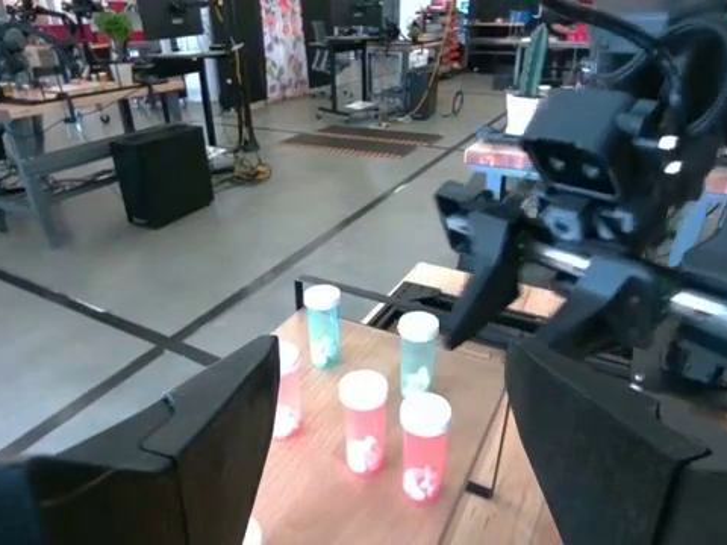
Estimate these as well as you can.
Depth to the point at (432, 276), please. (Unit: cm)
~81.3 cm
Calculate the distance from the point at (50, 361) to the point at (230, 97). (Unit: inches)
~143.5 in
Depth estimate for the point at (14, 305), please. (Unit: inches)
~93.9 in
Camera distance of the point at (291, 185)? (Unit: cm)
~393.7 cm
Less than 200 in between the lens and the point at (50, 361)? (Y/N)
Y
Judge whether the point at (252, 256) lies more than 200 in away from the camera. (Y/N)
N
